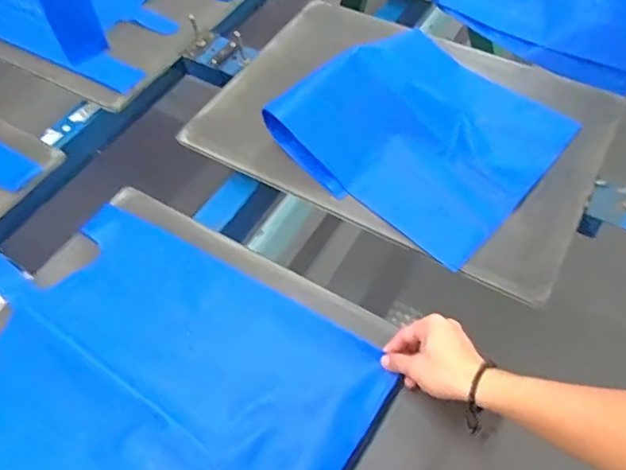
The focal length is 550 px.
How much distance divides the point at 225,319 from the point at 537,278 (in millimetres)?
395

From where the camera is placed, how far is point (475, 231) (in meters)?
0.72

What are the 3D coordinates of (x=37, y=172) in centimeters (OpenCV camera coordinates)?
(-41.9, -10.0, 90.9)

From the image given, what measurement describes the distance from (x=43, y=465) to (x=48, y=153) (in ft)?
1.55

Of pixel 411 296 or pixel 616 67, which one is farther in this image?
pixel 411 296

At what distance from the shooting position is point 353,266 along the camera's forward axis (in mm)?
1578

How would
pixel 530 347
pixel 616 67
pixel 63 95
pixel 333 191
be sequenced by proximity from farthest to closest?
pixel 530 347, pixel 63 95, pixel 616 67, pixel 333 191

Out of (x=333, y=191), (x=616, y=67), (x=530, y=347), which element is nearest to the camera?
(x=333, y=191)

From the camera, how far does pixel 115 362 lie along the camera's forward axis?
692 mm

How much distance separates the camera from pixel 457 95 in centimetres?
83.0

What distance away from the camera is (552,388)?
19.53 inches

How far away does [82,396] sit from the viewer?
0.69 m

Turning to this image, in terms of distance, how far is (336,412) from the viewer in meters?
0.65

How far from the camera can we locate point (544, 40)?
3.014ft

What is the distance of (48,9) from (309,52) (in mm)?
460

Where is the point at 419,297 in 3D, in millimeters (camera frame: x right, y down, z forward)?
(310, 177, 1581)

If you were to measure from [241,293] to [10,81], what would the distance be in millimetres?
646

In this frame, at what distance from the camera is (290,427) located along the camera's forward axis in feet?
2.12

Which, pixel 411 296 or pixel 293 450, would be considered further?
pixel 411 296

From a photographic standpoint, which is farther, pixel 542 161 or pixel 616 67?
pixel 616 67

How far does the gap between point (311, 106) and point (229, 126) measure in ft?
0.59

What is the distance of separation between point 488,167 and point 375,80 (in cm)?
21.6

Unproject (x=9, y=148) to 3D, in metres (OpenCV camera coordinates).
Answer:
(-0.473, -0.141, 0.933)
